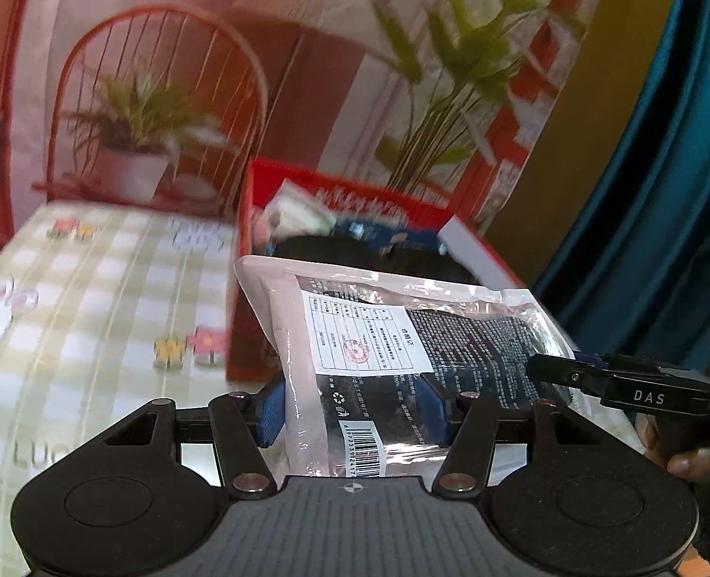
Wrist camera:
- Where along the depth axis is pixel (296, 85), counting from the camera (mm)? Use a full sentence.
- Pixel (296, 85) appears at a camera distance of 461 millimetres.
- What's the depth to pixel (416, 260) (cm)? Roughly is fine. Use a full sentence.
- Along the camera's viewing axis, pixel (416, 260) is 35 centimetres out.
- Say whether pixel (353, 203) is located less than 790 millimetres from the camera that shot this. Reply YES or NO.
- YES
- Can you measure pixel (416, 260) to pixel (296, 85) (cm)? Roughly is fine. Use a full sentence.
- The segment joining pixel (416, 260) and pixel (296, 85) has a length of 34 centimetres.
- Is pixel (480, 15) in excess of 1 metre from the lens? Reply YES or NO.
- NO
